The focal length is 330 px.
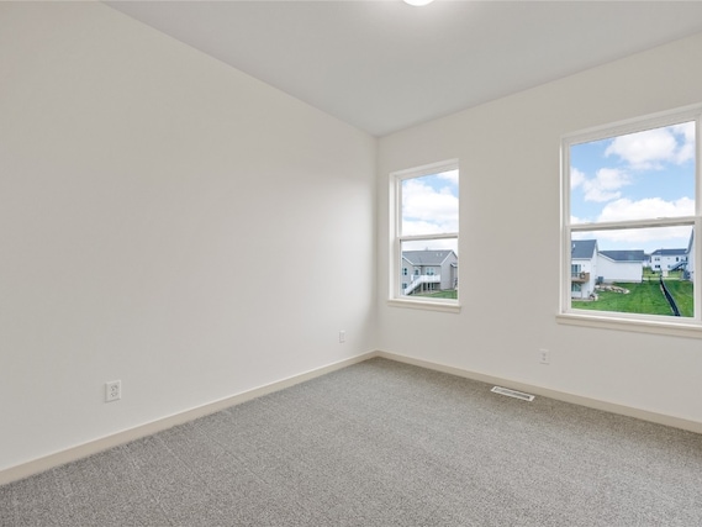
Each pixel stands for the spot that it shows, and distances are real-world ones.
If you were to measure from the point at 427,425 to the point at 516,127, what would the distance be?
258 centimetres

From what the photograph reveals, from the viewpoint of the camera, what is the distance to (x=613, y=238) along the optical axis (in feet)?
8.16

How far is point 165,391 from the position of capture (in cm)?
232

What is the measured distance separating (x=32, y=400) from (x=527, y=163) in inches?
147

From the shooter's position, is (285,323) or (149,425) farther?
(285,323)

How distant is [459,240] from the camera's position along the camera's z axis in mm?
3244

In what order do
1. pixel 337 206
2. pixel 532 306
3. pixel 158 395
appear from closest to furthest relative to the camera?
pixel 158 395 < pixel 532 306 < pixel 337 206

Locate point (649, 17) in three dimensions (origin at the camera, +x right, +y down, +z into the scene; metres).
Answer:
(1.85, -1.51, 1.93)

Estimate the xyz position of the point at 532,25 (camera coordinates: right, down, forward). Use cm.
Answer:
(116, -152, 203)

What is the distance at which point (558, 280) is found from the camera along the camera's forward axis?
8.64ft

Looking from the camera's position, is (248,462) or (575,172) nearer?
(248,462)

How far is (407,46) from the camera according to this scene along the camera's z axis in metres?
2.29

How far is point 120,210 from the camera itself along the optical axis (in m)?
2.12

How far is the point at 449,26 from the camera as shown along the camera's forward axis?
210cm

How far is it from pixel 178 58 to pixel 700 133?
363cm

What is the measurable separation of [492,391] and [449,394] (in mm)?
397

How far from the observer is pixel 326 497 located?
160cm

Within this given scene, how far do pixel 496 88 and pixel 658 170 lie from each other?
4.54ft

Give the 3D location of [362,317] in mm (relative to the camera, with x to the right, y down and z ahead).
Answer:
(142, 625, 3781)

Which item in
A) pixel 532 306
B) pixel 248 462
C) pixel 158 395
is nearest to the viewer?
pixel 248 462

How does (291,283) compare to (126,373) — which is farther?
(291,283)

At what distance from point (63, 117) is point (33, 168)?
0.33 m

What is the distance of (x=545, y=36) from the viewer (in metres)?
2.12
